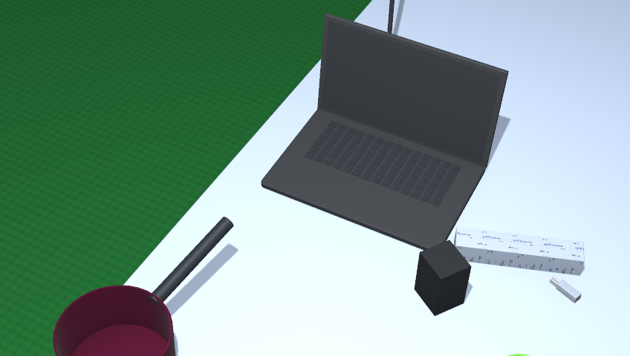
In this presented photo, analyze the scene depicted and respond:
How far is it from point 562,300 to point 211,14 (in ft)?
7.144

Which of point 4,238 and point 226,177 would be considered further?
point 4,238

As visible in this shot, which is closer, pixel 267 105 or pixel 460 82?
pixel 460 82

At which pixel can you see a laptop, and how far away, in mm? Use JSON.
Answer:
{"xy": [392, 134], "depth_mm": 1838}

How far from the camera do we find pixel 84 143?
2995 mm

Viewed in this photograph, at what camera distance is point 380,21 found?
2.109 meters

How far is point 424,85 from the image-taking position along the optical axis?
1.738 metres

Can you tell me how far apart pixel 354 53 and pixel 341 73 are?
5.7 cm

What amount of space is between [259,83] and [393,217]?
1.598 meters

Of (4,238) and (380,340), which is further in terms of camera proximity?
(4,238)

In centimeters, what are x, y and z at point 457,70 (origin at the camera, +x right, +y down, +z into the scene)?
(24.4, -18.4, 168.8)

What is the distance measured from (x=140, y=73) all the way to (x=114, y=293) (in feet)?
6.082

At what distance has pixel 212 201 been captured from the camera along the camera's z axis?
172.6cm

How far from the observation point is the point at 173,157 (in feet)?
9.709

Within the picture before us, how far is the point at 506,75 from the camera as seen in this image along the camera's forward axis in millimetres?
1649

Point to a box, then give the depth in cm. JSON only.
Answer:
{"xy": [520, 251], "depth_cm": 160.9}

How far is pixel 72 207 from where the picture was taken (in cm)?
280.8

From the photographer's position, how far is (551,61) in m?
2.023

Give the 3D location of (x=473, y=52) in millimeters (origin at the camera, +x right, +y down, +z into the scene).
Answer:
(328, -261, 2039)
